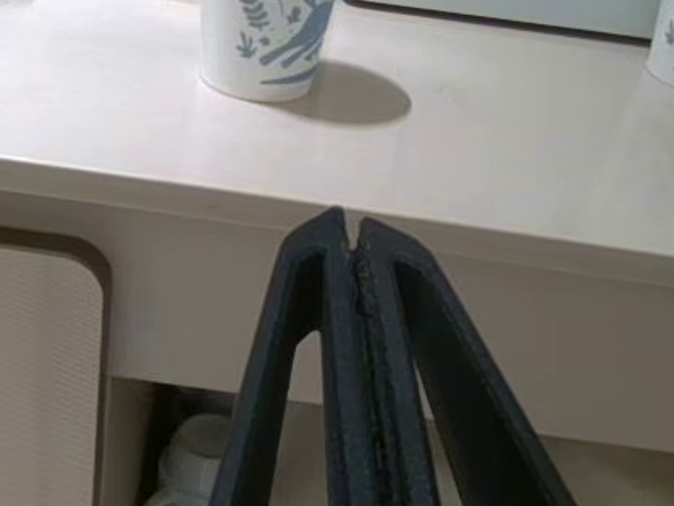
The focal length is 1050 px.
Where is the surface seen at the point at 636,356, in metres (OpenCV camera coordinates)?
(0.125, 0.044, 0.454)

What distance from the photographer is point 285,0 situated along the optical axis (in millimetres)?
452

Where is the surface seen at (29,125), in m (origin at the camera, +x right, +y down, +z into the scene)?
(-0.126, -0.053, 0.427)

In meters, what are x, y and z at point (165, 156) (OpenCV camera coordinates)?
(-0.069, -0.039, 0.422)

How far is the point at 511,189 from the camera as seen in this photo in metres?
0.449

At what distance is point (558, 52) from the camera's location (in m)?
0.608

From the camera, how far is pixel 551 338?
1.469 ft

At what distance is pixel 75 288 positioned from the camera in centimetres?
42.1

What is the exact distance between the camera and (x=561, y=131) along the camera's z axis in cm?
51.3

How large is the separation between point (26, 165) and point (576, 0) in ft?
1.171

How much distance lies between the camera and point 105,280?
0.428 m

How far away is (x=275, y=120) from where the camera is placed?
1.544ft

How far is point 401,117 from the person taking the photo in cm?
49.6
